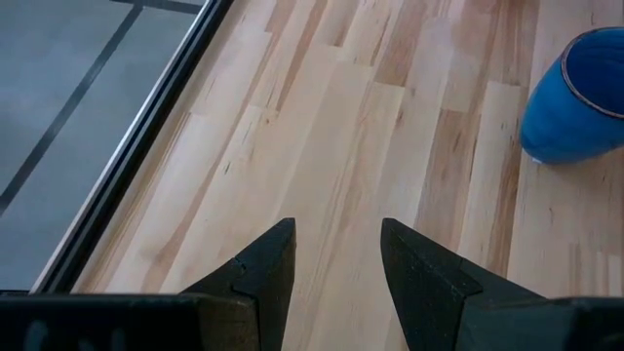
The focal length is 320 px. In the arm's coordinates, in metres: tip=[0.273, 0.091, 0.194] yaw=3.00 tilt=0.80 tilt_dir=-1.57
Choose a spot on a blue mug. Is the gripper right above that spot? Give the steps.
Blue mug: at (572, 122)
Going straight down, the gripper lands at: (359, 292)
Offset right in the image ≈ 0.177 m
Offset up in the image ≈ 0.115 m
Image right, in the arm's axes = (cos(yaw), sin(yaw)) = (cos(3.00), sin(3.00)) = (-0.990, 0.141)
Image up, in the arm's axes = (-sin(yaw), cos(yaw)) = (-0.141, -0.990)
Move = offset right × image right + offset up × image up = 0.177 × (-0.990, 0.141) + 0.115 × (-0.141, -0.990) = (-0.191, -0.089) m
Goal = tip + move = (0.273, 0.091) + (-0.191, -0.089) = (0.082, 0.002) m
Length of the move = √((-0.191)² + (-0.089)²) = 0.211 m
Lined up (within 0.02 m)? 0.211 ≥ 0.02, so no
